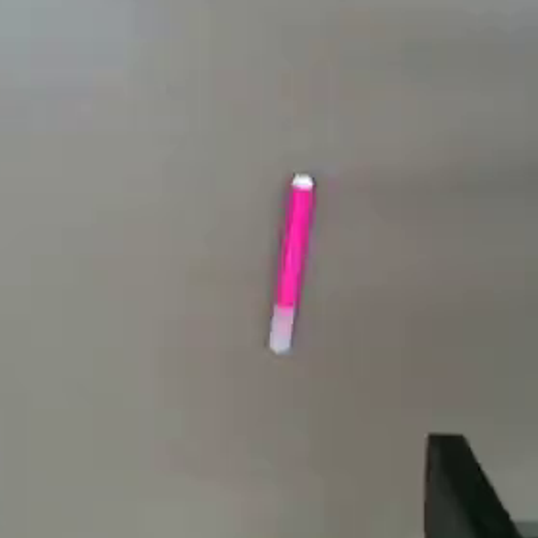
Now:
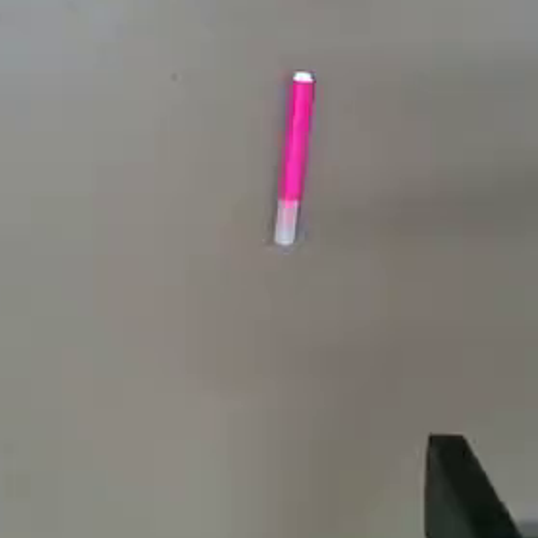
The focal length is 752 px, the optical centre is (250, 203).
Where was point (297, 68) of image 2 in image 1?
[296, 171]
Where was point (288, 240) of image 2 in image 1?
[283, 347]
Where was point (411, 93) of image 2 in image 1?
[417, 199]
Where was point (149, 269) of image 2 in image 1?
[138, 369]
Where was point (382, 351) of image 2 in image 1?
[379, 460]
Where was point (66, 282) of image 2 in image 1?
[52, 380]
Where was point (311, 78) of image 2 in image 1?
[311, 181]
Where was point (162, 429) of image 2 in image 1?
[149, 529]
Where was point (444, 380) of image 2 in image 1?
hidden
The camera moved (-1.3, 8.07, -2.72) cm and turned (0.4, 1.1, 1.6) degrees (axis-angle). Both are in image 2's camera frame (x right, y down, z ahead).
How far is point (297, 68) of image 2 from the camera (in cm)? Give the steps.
Match in image 1: (296, 171)
Lens distortion: small
With the camera's turn undone = (296, 171) rotated by (-0.4, -1.1, -1.6) degrees = (281, 175)
Disparity in y = 175 - 68 = 107 px
Pixels from centre = 175 - 203 = -28 px
Depth = (focal length * move down - pixels from centre * move ahead) / disparity = (752 * 8.07 - (-28) * (-2.72)) / 107 = (6068.64 - 76.16) / 107 = 5992.48 / 107 = 56.0 cm
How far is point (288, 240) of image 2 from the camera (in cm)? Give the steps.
Match in image 1: (283, 347)
Lens distortion: small
With the camera's turn undone = (283, 347) rotated by (-0.4, -1.1, -1.6) degrees = (273, 352)
Disparity in y = 352 - 240 = 112 px
Pixels from centre = 352 - 203 = 149 px
Depth = (focal length * move down - pixels from centre * move ahead) / disparity = (752 * 8.07 - 149 * (-2.72)) / 112 = (6068.64 - (-405.28)) / 112 = 6473.92 / 112 = 57.8 cm
